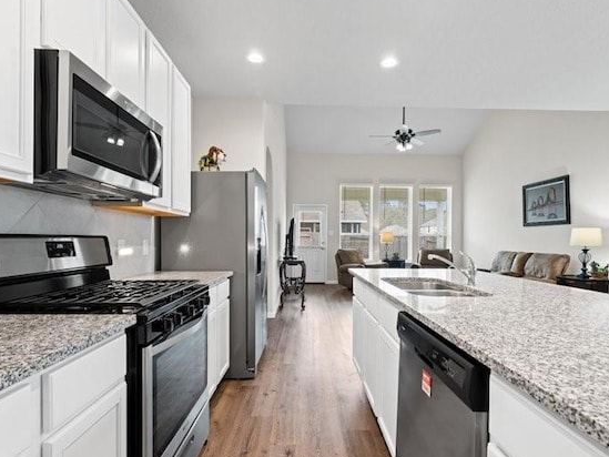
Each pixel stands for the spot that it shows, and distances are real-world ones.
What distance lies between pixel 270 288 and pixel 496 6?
13.2ft

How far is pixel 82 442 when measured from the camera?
1.00 meters

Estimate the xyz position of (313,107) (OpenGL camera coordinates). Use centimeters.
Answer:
(18, 242, -751)

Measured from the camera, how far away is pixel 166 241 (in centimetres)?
305

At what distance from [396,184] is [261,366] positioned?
714 centimetres

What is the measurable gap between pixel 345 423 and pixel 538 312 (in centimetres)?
147

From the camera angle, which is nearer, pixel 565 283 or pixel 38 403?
pixel 38 403

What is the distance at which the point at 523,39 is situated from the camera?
8.89 feet

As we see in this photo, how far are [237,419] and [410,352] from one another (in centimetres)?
150

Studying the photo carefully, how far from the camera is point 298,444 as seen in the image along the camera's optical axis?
82.2 inches

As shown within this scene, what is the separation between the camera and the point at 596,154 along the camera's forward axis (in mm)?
5186

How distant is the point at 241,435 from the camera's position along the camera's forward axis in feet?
7.18

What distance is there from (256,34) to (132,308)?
2218 mm

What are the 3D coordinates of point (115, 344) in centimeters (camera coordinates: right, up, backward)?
(-59, -36, -118)

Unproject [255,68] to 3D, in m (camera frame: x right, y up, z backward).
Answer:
(-0.42, 1.40, -3.30)

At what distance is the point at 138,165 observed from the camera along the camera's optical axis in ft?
6.10

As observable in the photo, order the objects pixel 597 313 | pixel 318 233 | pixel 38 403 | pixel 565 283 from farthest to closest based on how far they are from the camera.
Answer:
pixel 318 233, pixel 565 283, pixel 597 313, pixel 38 403

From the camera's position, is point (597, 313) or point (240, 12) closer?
point (597, 313)

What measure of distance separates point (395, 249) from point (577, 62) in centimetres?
673

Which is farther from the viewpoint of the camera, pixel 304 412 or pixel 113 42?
pixel 304 412

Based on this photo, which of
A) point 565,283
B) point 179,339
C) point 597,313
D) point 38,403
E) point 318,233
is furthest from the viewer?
point 318,233

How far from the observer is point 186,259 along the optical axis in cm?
304

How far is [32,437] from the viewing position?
2.77 ft
